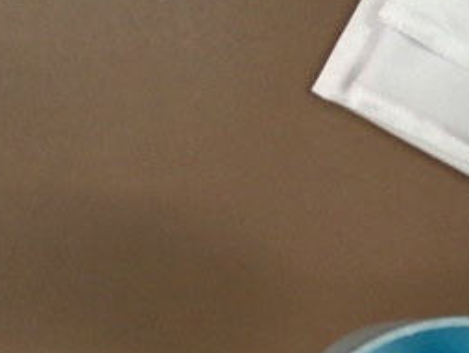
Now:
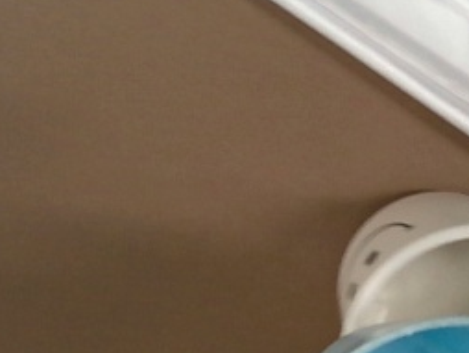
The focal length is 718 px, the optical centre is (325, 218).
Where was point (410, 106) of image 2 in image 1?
out of view
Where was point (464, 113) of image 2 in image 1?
out of view
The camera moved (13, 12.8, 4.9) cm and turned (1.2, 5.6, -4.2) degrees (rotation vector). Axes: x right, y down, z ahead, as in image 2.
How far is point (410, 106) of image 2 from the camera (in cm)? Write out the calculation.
In image 1: out of view, so can't triangulate
Estimated depth ≈ 30.7 cm
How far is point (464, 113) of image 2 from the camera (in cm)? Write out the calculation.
In image 1: out of view, so can't triangulate
Estimated depth ≈ 30.2 cm
